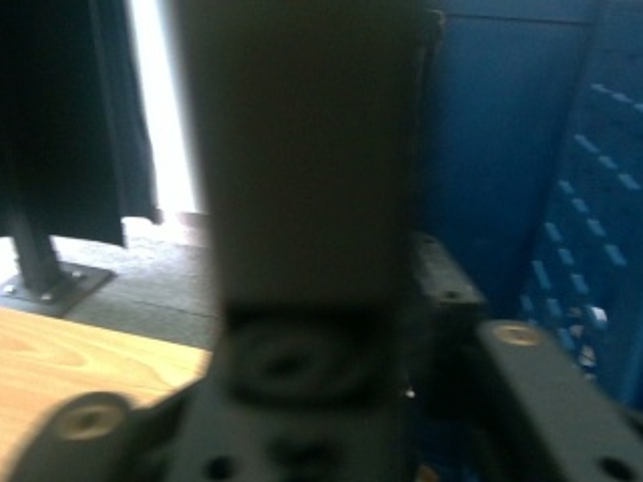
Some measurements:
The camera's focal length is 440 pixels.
Can you see whether the spot at (7, 398) or the spot at (145, 51) is farther from the camera?
the spot at (145, 51)
Depth reading at the spot at (133, 296)?
approximately 1425 mm
Which is nearer to us in this shot, the spot at (59, 288) or the spot at (553, 99)?
the spot at (553, 99)
Estimate how far from the lens the spot at (5, 117) is.
approximately 1192 mm
Work out how far the spot at (175, 376) is from the camera's viewpoint.
approximately 338 mm
